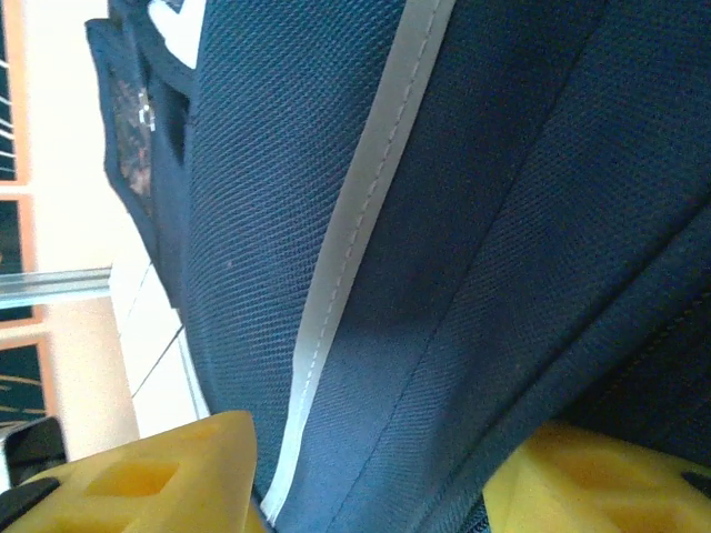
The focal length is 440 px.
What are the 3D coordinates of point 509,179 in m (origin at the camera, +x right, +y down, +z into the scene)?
(0.027, -0.016, 0.078)

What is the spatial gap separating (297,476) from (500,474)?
8.8 centimetres

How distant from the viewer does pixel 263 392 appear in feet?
0.475

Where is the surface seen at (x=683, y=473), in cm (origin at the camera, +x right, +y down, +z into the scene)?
(4.7, 2.9, 6.2)

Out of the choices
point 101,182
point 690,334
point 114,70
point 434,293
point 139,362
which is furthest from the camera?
point 139,362

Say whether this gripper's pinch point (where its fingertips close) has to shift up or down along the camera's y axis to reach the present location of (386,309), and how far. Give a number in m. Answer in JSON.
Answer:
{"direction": "up", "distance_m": 0.026}

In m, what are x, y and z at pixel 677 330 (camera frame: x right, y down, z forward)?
(0.049, 0.009, 0.066)

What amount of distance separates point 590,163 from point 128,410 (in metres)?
0.807

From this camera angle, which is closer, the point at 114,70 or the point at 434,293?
the point at 434,293

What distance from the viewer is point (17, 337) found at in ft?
2.269

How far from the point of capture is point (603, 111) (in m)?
0.065

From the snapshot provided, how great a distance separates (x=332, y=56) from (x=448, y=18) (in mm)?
26

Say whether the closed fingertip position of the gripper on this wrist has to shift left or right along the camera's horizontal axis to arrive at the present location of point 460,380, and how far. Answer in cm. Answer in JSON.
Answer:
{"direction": "right", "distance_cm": 2.0}

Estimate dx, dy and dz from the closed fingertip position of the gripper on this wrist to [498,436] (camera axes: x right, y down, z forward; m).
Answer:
(0.024, -0.004, -0.014)

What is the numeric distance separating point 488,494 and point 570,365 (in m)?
0.036

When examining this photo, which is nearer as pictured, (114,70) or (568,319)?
(568,319)

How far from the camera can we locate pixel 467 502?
91 millimetres

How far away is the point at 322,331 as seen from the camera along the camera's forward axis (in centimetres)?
11.8

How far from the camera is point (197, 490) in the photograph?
64mm

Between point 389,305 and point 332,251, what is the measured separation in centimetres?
2.0

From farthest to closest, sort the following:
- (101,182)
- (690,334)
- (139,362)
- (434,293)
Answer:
(139,362), (101,182), (434,293), (690,334)

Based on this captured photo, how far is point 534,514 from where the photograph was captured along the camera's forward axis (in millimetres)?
65

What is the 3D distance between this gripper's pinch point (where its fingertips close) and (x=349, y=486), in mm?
43

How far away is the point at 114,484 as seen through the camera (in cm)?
6.8

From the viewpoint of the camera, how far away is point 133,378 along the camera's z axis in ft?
2.113

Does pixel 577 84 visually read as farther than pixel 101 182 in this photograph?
No
